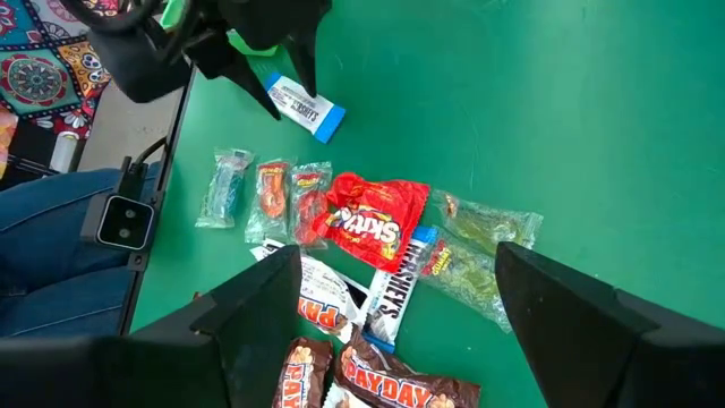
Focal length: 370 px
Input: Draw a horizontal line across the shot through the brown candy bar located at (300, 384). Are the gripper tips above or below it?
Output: above
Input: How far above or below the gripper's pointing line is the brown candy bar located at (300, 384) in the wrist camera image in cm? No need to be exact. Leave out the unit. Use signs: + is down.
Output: 14
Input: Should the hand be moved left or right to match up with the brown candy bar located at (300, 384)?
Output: left
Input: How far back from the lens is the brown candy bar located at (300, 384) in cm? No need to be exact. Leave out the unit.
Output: 24
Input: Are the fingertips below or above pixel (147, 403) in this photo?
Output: above
